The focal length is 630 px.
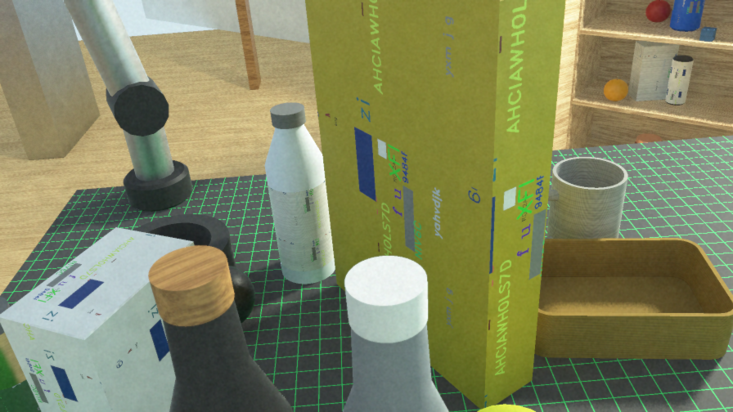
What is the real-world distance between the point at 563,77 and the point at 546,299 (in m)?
1.426

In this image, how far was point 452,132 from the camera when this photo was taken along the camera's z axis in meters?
0.383

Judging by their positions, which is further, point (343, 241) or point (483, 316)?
point (343, 241)

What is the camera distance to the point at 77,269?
394mm

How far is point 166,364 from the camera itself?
40.5 centimetres

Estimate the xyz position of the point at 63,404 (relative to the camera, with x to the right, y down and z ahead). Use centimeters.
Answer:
(-18.3, 12.0, 38.1)

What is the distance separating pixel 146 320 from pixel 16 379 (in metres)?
0.115

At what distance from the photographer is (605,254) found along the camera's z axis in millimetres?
577

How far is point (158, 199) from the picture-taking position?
75.0cm

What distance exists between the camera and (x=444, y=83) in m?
0.374

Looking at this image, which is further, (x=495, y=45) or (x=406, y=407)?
(x=495, y=45)

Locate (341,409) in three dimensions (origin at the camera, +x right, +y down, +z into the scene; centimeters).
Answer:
(-1.9, 15.3, 47.7)

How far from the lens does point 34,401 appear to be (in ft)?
1.416

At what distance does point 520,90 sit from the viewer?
35.1 centimetres

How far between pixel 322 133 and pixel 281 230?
0.114 meters

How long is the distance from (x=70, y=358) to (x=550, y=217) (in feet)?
1.419

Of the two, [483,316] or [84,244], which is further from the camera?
[84,244]
